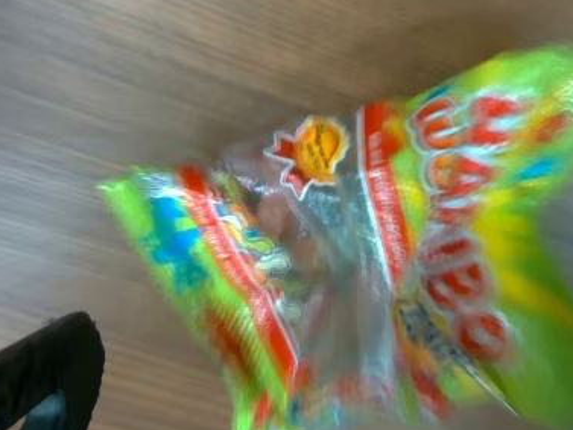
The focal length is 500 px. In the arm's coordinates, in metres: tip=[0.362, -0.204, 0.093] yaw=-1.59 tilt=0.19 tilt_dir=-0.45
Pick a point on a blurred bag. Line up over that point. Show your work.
Blurred bag: at (388, 240)
Going straight down, the gripper lands at: (339, 208)
Offset right in the picture ≈ 0.016 m
Offset up in the picture ≈ -0.011 m
Picture right, in the arm's axes = (cos(yaw), sin(yaw)) = (cos(-1.59), sin(-1.59)) = (-0.019, -1.000)
Picture up, in the arm's axes = (-sin(yaw), cos(yaw)) = (1.000, -0.019)
Move = offset right × picture right + offset up × picture up = 0.016 × (-0.019, -1.000) + (-0.011) × (1.000, -0.019) = (-0.011, -0.016) m
Goal = tip + move = (0.362, -0.204) + (-0.011, -0.016) = (0.351, -0.220) m
Length of the move = √((-0.011)² + (-0.016)²) = 0.019 m
Lined up before moving (within 0.02 m)? 0.019 < 0.02, so yes
